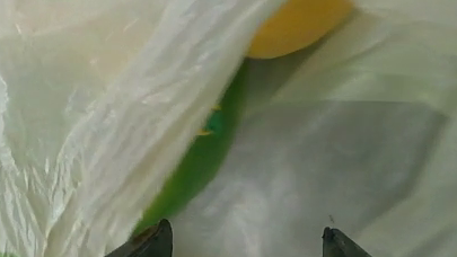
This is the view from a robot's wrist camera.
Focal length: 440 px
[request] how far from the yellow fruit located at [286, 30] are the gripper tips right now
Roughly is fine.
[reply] Approximately 8 cm.
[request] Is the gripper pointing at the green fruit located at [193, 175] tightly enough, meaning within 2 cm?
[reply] No.
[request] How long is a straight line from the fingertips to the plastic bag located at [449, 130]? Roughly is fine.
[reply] Approximately 12 cm.
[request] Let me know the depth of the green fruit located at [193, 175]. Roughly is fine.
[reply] Approximately 20 cm.
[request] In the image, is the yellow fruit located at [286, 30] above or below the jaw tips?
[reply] Above.
